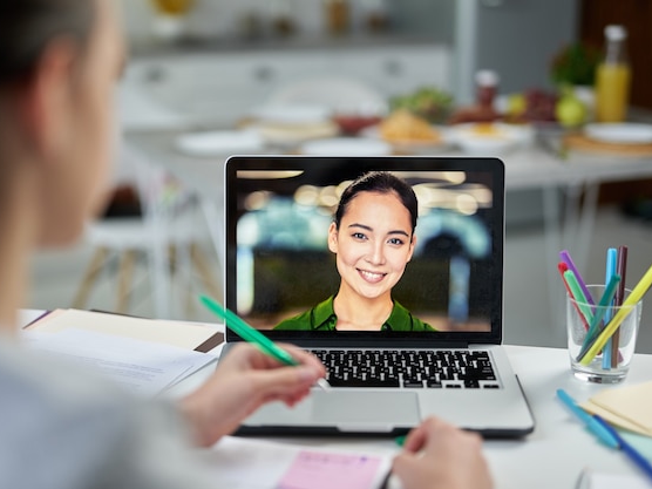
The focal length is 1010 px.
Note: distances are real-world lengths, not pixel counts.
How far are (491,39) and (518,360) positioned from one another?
11.4 feet

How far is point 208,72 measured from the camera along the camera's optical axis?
4419 mm

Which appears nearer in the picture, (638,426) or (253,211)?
(638,426)

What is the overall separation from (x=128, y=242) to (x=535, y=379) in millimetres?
1998

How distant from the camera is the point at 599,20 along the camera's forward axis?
4.93m

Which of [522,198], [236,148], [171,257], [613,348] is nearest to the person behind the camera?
[613,348]

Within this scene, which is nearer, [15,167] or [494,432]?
[15,167]

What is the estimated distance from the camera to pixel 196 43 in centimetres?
459

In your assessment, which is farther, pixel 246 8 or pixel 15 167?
pixel 246 8

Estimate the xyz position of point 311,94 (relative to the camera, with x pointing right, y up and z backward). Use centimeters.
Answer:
(-5, 53, -355)

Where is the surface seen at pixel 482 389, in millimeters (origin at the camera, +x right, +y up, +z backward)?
(178, -166, -1157)

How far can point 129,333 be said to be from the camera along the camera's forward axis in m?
1.37

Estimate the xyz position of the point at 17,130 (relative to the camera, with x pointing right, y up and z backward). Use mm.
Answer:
(-158, 58, -517)

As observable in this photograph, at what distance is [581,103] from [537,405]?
189 centimetres

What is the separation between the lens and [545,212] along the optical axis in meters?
4.34

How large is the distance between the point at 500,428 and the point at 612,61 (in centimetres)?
208

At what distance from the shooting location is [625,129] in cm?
279

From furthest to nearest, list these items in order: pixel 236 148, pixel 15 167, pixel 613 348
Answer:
pixel 236 148 > pixel 613 348 > pixel 15 167

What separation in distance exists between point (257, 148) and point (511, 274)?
158cm

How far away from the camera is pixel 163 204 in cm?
301

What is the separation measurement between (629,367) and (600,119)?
1.88 m

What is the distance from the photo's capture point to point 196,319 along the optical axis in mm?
3418

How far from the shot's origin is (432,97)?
2.95 m
